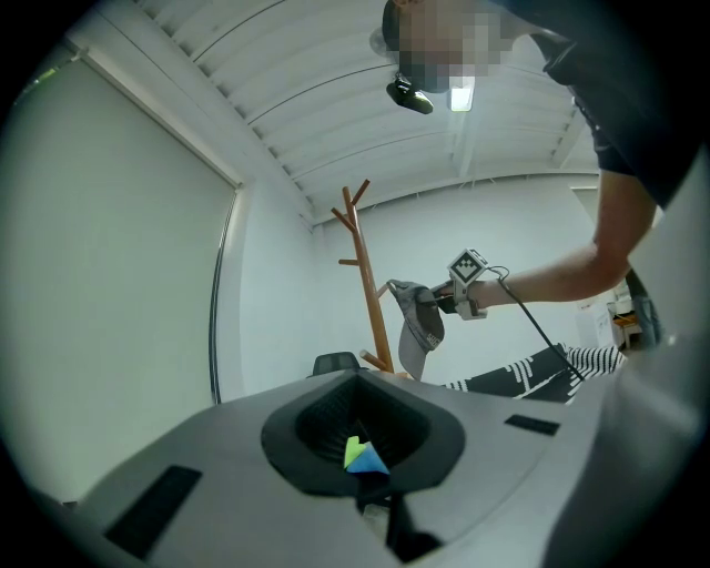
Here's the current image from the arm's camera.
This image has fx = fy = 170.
[request] In this picture, how far from the camera is the cap near (x=422, y=323)?
(A) 19 cm
(B) 89 cm
(C) 192 cm
(D) 41 cm
[reply] (D)
[request] What distance is the coat stand near (x=365, y=277) from the camera at?
(A) 45 cm
(B) 21 cm
[reply] (A)
[request] Please verify whether the lens is less than 300 cm from the surface at (x=384, y=144).
(A) No
(B) Yes
[reply] (B)
[request] How far does the surface at (x=313, y=182) lie from the point of view of this shot?
(A) 118 cm
(B) 188 cm
(C) 300 cm
(D) 74 cm
[reply] (B)
[request] Checking: how far is the surface at (x=424, y=284) from my camera right now?
(A) 177 cm
(B) 322 cm
[reply] (A)
